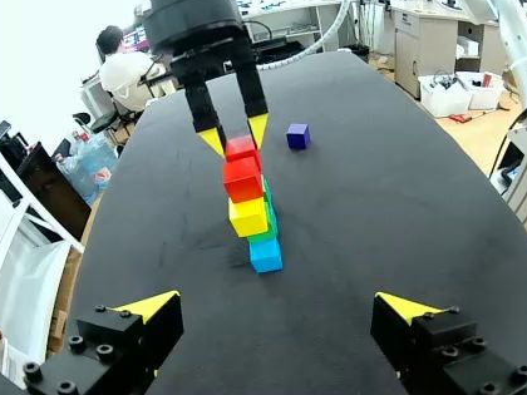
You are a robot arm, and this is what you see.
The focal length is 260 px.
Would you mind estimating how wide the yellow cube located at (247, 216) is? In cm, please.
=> 3.4 cm
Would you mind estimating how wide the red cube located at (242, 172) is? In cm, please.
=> 3.4 cm
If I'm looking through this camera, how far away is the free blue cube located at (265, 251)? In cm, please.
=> 28.0 cm
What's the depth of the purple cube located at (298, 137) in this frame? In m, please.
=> 0.419 m
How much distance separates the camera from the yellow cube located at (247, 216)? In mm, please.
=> 244 mm
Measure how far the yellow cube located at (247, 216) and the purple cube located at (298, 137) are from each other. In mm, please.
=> 219 mm
